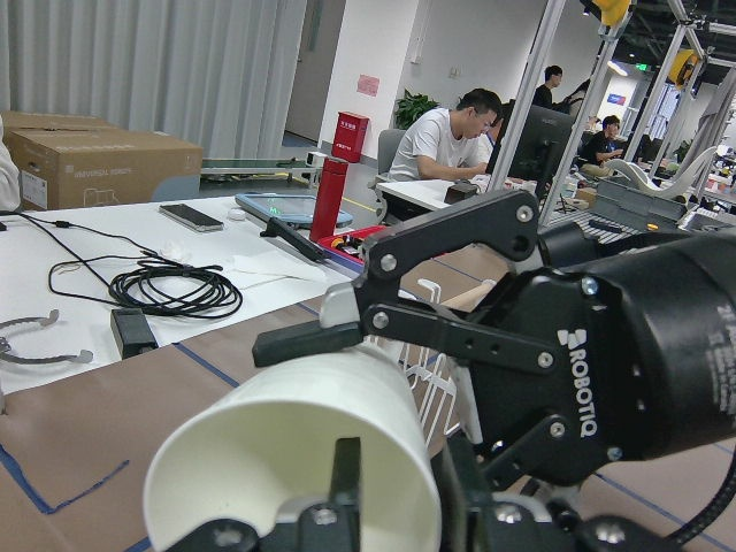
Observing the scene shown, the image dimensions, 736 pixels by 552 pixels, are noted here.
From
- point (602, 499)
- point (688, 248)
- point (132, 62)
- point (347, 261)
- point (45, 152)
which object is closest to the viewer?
point (688, 248)

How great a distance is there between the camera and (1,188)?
1.303 m

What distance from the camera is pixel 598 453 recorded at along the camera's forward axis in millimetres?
190

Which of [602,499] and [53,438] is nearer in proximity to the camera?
[53,438]

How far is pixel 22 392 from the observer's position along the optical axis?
54.8 centimetres

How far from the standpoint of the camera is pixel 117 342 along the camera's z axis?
30.95 inches

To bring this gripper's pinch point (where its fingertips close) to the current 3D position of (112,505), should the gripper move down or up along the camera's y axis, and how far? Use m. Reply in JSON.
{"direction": "down", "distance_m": 0.138}

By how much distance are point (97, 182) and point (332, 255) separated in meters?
1.971

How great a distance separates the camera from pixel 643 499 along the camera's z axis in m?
0.639

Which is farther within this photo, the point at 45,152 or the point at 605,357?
the point at 45,152

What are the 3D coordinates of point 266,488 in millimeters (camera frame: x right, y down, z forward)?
(-36, 73, 185)

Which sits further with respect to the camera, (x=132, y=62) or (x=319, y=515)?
(x=132, y=62)

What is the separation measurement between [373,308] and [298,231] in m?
1.282

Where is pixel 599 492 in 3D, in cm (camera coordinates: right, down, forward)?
(27.2, 25.5, 63.3)

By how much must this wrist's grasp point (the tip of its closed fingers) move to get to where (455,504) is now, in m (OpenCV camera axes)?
(0.009, 0.000, -0.024)

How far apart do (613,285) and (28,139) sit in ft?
9.970

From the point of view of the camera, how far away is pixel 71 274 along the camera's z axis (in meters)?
0.957

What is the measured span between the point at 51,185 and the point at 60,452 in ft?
8.220

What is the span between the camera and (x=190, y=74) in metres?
3.889

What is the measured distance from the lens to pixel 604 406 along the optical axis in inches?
7.36

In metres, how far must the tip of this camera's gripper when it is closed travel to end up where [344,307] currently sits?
0.056

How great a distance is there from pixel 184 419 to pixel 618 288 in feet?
1.682

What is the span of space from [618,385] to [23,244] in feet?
3.679

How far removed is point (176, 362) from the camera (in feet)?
2.176

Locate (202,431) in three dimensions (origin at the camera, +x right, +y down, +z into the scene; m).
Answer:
(-0.053, 0.049, 0.170)

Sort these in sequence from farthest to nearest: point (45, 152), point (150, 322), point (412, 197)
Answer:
point (45, 152)
point (412, 197)
point (150, 322)

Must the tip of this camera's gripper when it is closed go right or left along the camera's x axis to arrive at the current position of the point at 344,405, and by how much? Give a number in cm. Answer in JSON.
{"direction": "left", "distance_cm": 1.9}
